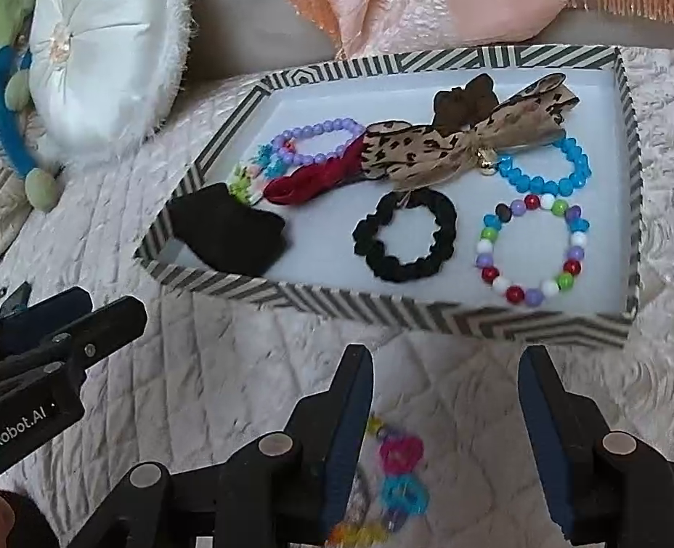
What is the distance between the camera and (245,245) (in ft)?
0.97

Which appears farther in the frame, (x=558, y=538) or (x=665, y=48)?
(x=665, y=48)

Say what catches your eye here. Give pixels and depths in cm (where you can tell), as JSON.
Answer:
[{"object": "leopard-print bow", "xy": [470, 144], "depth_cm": 26.9}, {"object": "striped-rimmed tray", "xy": [434, 312], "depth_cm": 20.3}, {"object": "small bright plastic bracelet", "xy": [394, 485]}, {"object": "black scrunchie", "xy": [407, 243], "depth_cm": 26.6}]

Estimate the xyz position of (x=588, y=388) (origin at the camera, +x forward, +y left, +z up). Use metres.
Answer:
(0.177, -0.112, -0.055)

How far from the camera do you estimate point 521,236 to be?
23.6 cm

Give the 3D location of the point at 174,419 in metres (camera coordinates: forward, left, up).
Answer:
(0.265, 0.107, -0.092)

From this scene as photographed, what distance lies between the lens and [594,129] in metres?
0.26

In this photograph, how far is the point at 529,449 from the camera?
0.573 feet

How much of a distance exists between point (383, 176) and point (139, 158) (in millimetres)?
376

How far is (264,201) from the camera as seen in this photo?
34.9cm

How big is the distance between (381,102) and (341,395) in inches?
12.72

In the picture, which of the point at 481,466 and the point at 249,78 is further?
the point at 249,78

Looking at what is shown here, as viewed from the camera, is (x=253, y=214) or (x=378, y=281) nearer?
(x=378, y=281)

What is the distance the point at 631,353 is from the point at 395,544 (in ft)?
0.47

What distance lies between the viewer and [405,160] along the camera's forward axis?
0.27 metres

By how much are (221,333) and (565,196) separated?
234 mm

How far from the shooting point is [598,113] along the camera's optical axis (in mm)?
266

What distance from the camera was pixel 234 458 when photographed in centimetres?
7.9
